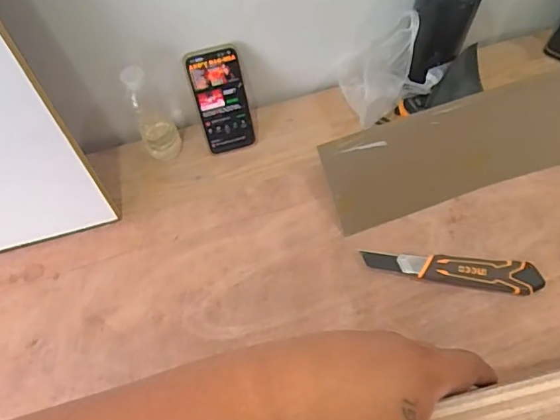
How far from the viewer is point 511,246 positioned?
27.47 inches

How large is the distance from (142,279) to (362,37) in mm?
490

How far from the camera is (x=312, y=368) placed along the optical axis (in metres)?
0.231

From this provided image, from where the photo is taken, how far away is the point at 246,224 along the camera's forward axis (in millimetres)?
725

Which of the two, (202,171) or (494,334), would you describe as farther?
(202,171)

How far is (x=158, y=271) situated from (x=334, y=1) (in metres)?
0.481

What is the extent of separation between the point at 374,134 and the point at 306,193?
0.134 m

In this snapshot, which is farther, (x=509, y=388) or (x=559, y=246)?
(x=559, y=246)

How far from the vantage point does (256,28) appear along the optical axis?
751 mm

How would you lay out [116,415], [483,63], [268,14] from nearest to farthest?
[116,415] → [268,14] → [483,63]

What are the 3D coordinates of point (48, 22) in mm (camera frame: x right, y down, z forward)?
(-275, -223, 580)

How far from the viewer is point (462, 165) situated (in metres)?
0.725

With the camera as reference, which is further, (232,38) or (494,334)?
(232,38)

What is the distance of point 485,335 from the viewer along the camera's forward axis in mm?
656

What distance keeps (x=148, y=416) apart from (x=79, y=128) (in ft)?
2.051

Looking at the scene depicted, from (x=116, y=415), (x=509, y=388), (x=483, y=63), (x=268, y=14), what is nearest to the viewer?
(x=116, y=415)

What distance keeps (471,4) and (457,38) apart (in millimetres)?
61

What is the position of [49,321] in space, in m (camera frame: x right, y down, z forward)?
(-0.321, 0.155, 0.679)

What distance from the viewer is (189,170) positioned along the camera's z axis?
0.774 meters

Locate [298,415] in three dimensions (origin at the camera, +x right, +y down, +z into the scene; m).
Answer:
(0.008, 0.090, 0.214)

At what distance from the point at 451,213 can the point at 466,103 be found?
0.163 m

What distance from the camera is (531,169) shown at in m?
0.753

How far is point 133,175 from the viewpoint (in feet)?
2.522
